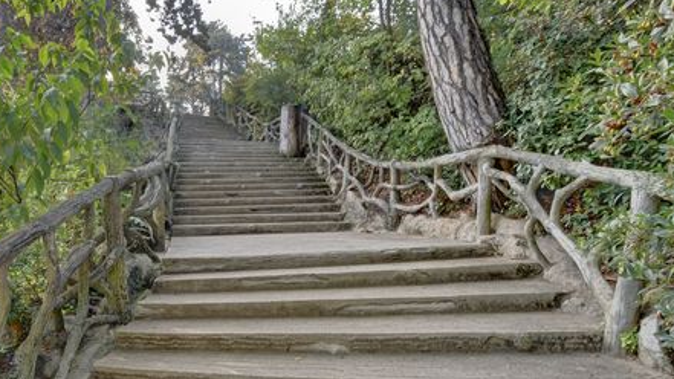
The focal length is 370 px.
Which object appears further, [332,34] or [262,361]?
[332,34]

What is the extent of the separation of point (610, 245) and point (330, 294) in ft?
5.42

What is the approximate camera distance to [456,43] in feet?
13.3

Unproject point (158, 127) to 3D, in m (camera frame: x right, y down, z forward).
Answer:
(-5.99, -2.06, 11.28)

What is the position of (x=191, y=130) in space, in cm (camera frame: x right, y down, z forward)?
(-596, -239, 1403)

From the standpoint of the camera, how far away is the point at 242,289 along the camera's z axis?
3028mm

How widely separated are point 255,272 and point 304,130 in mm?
5565

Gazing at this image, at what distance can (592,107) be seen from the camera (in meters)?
2.98

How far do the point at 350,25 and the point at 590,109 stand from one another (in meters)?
5.26

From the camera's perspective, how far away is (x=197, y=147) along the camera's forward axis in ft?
29.9

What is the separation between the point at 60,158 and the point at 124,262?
1603mm

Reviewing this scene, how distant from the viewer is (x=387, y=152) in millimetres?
5626

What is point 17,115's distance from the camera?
117 centimetres

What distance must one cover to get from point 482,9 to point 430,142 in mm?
2496

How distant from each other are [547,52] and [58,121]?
13.0 feet

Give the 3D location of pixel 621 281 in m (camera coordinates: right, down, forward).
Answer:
(1.43, 0.48, 2.37)

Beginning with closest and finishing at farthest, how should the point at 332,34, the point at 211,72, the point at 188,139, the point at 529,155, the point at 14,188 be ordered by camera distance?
the point at 14,188 < the point at 529,155 < the point at 332,34 < the point at 188,139 < the point at 211,72

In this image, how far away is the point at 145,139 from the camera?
7.68 metres

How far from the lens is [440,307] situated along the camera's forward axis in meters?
2.80

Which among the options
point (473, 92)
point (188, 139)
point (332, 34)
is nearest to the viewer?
point (473, 92)

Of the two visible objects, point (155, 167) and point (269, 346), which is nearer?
point (269, 346)

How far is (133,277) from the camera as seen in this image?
9.54ft

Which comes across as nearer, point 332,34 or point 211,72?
point 332,34
